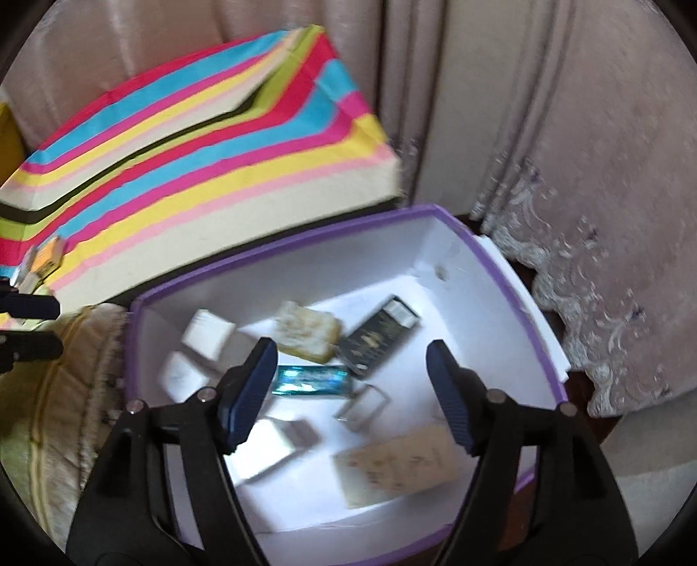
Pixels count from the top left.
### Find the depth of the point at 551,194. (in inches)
It's 24.1 inches away.

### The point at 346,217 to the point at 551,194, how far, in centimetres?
The distance is about 72.8 centimetres.

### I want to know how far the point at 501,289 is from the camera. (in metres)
About 0.200 metres from the camera.

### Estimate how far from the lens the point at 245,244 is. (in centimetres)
Depth: 22.3 centimetres.

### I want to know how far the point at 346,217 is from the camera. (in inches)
Its depth is about 9.5 inches.

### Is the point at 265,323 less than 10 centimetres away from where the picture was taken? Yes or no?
no

